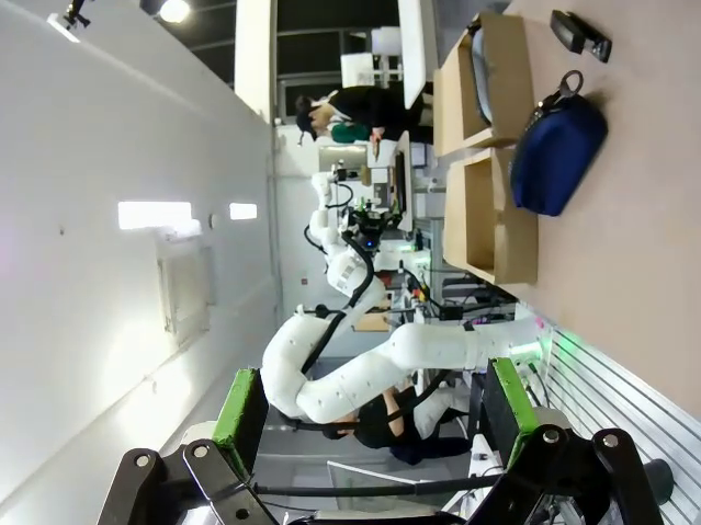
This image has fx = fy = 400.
Q: Tell me whether the spot at pixel x=40, y=56 is closer to the camera than the navy pouch at x=556, y=152.
A: no
Q: camera to the spot at pixel x=251, y=149 distance pls
I need it in metres.
A: 5.1 metres
Q: Is the spot at pixel x=167, y=72 or the spot at pixel x=460, y=246 the nearer one?
A: the spot at pixel x=460, y=246
Q: The spot at pixel x=644, y=504 further away than the spot at pixel x=189, y=162?
A: no
Q: So is the spot at pixel x=236, y=323 further from the camera than 9 metres, would you say?
A: no
